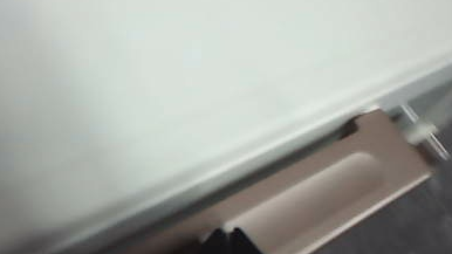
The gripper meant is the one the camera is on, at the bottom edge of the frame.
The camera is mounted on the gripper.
end effector tip to the handle at [324, 197] distance ... 3.1 cm
